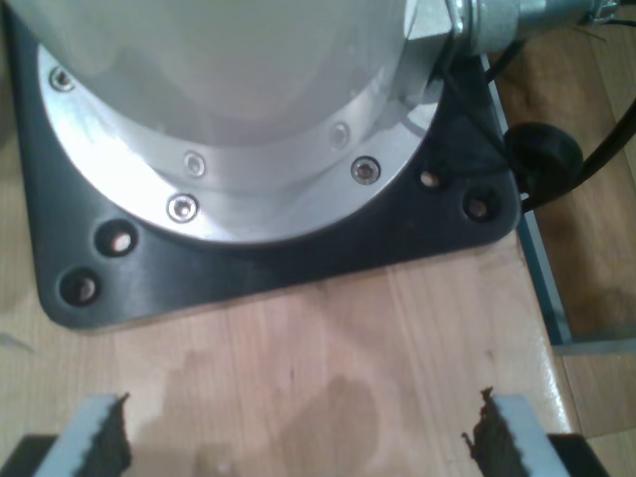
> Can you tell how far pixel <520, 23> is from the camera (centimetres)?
Somewhere near 16.1 centimetres.
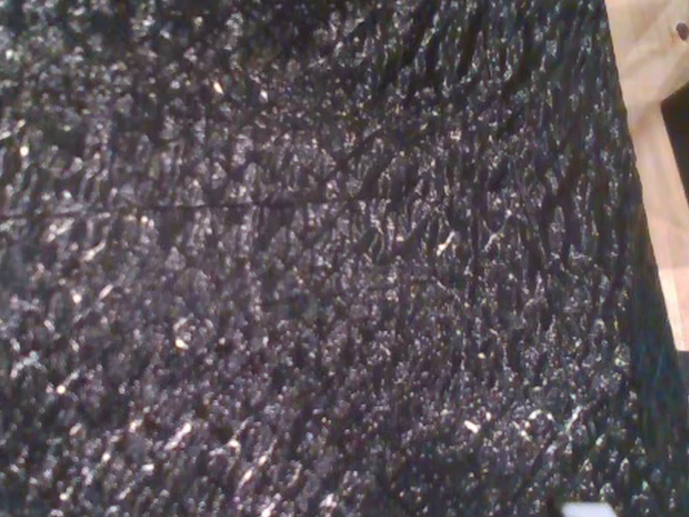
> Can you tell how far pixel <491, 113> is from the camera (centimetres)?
Somewhere near 28.2 centimetres.
